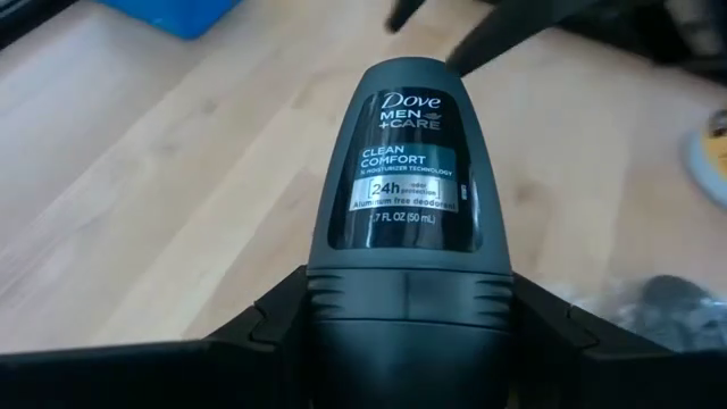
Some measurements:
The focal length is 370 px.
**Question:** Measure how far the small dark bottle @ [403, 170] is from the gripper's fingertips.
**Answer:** My estimate: 0.039 m.

